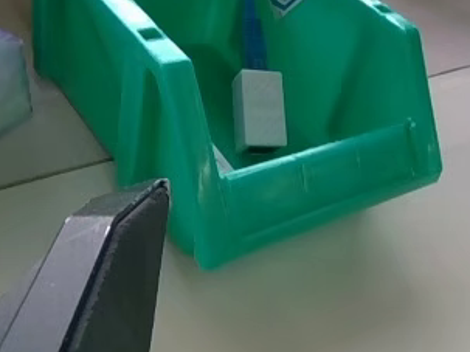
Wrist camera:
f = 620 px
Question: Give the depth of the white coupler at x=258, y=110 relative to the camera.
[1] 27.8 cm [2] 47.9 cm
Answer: [1] 27.8 cm

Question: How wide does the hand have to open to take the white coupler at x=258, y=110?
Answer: 2.3 cm

